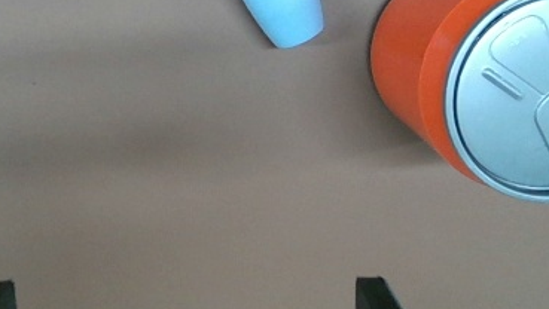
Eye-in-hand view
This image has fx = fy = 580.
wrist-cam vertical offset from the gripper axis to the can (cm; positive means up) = +3.3
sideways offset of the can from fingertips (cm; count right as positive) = +23.0
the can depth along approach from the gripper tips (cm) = 24.7
